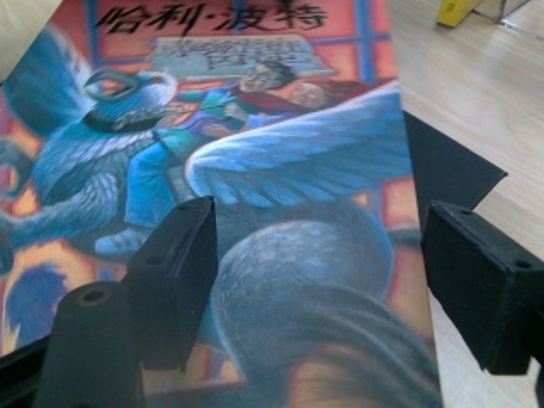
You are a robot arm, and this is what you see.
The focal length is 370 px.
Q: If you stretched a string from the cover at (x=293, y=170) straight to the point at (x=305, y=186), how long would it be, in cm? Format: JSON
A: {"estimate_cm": 0.8}
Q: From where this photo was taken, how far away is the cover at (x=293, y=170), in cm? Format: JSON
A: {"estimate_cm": 12.1}
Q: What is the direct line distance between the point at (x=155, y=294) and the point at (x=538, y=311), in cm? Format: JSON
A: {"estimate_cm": 6.7}
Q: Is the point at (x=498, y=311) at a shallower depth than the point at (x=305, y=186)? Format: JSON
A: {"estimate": true}
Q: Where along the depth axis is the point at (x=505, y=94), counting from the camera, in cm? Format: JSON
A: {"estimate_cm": 20.9}
